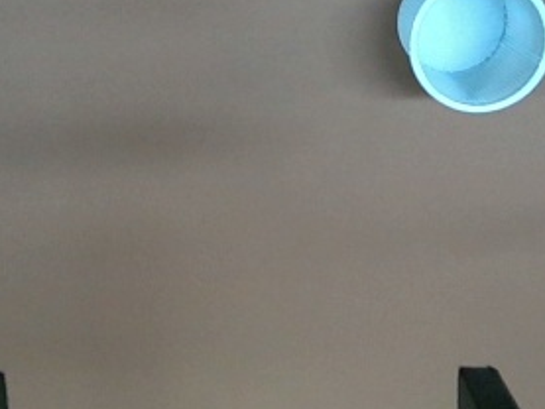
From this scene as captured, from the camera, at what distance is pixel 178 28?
0.565m

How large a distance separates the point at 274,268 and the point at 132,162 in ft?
0.480

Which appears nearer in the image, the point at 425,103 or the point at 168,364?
the point at 425,103

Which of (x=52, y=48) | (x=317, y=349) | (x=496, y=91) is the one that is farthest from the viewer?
(x=317, y=349)

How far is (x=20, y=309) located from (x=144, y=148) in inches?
7.38

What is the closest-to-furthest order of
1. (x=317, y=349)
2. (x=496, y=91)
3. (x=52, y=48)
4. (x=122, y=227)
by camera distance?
(x=496, y=91) → (x=52, y=48) → (x=122, y=227) → (x=317, y=349)

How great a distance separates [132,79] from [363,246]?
0.230 meters

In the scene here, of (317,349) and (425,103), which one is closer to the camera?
(425,103)

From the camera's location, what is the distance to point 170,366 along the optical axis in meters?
0.689

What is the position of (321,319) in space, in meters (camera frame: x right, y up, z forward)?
(0.042, -0.096, 0.664)

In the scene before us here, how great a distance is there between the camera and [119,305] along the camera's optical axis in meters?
0.665

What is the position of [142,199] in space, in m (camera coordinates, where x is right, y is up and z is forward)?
(-0.105, 0.005, 0.624)

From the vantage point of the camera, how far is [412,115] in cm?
58.6

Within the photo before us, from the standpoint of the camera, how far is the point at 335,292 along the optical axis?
65.2 cm

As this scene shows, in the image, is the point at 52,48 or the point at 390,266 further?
the point at 390,266

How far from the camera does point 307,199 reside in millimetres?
619

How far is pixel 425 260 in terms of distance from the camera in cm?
63.7

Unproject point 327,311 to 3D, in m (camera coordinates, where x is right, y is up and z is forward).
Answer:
(0.047, -0.089, 0.661)

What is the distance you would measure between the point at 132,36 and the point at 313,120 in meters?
0.153

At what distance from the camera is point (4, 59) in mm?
580

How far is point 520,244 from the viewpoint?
0.629 meters

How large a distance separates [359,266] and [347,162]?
0.306 ft

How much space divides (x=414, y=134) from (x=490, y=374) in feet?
1.513
